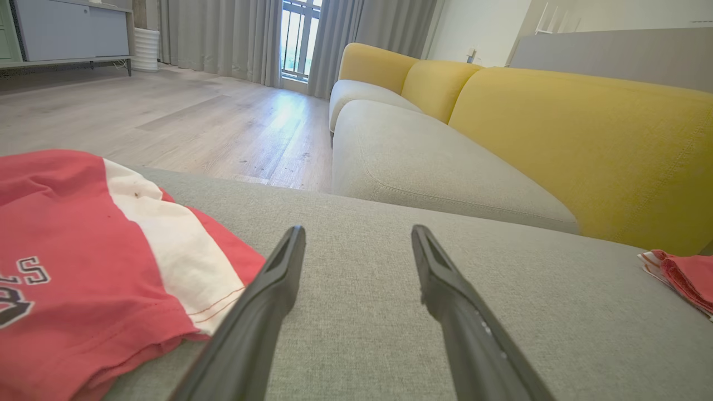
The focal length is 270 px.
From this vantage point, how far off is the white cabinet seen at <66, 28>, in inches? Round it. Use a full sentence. The white cabinet seen at <66, 28> lies at roughly 60 inches from the camera.
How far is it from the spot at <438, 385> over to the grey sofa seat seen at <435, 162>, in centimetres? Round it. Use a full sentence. Measured in 3D, the distance from the spot at <438, 385> to the grey sofa seat seen at <435, 162> is 56 centimetres.
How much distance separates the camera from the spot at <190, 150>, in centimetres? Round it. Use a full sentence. From where the picture was taken, the spot at <190, 150> is about 124 centimetres away.
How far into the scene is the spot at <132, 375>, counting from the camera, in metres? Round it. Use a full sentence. The distance from the camera to the spot at <132, 375> is 0.13 metres.
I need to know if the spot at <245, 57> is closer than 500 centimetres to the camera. yes
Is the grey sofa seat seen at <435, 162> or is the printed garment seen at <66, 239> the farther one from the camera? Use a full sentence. Comparing the printed garment seen at <66, 239> and the grey sofa seat seen at <435, 162>, the more distant object is the grey sofa seat.
